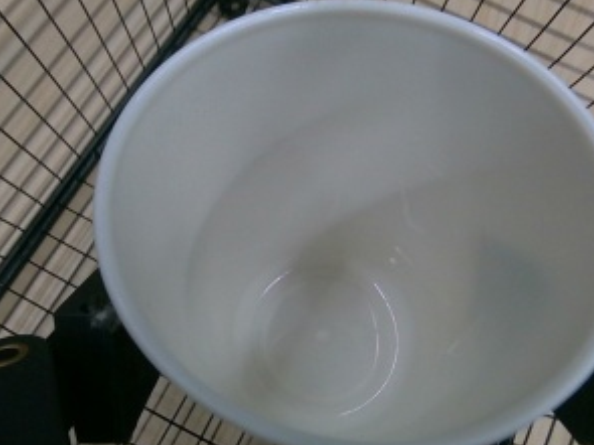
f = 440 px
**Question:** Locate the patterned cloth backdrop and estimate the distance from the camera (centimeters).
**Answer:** not found

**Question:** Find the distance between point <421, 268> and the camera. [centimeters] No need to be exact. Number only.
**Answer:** 10

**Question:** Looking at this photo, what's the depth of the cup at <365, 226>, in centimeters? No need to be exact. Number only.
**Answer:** 10

